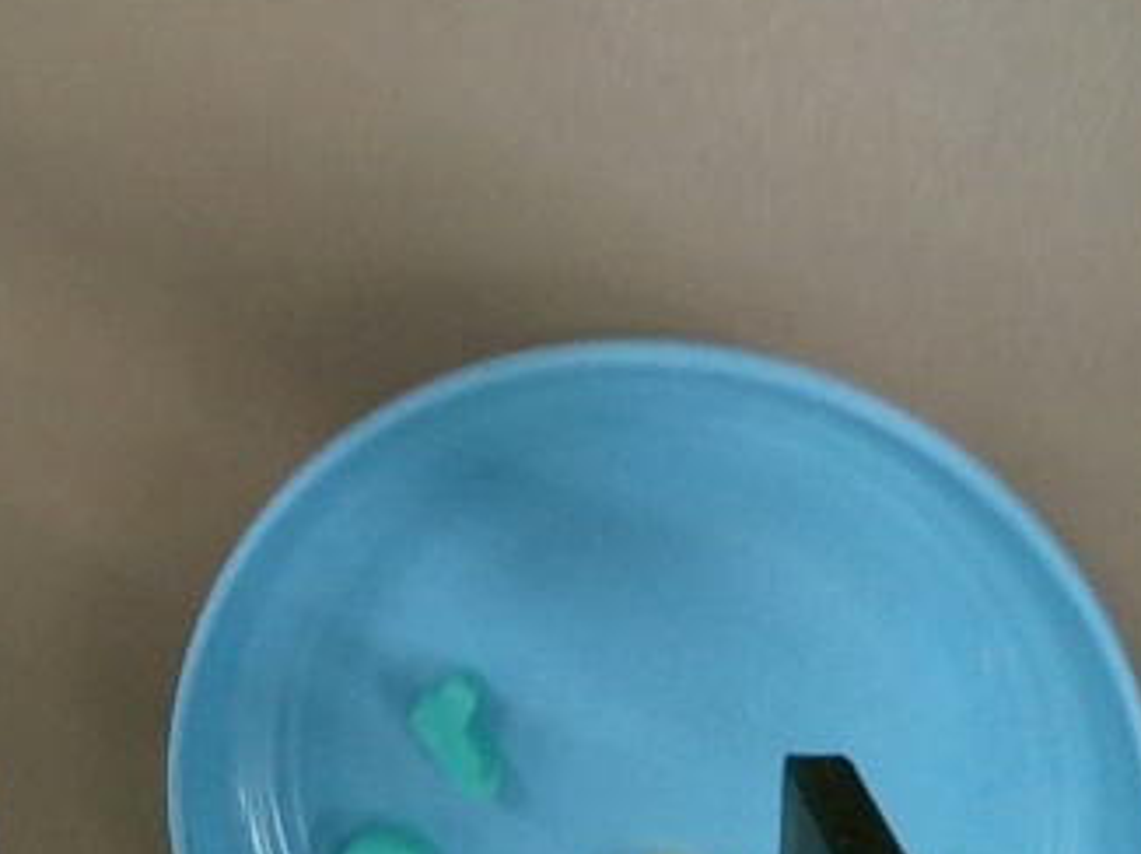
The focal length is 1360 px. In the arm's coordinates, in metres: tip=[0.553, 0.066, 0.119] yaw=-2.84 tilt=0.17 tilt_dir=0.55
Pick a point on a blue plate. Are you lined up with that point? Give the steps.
Blue plate: pixel (708, 561)
Going straight down, the gripper lands at: (522, 490)
Gap right in the picture ≈ 0.039 m
Gap up in the picture ≈ -0.014 m
Picture right, in the arm's axes = (cos(yaw), sin(yaw)) = (cos(-2.84), sin(-2.84)) = (-0.955, -0.297)
Picture up, in the arm's axes = (-sin(yaw), cos(yaw)) = (0.297, -0.955)
Move = gap right · picture right + gap up · picture up = 0.039 · (-0.955, -0.297) + (-0.014) · (0.297, -0.955) = (-0.041, 0.002) m
Target = tip + move = (0.553, 0.066) + (-0.041, 0.002) = (0.512, 0.068) m
Distance to move = √((-0.041)² + 0.002²) = 0.041 m
Lined up (within 0.02 m)? 0.041 ≥ 0.02, so no
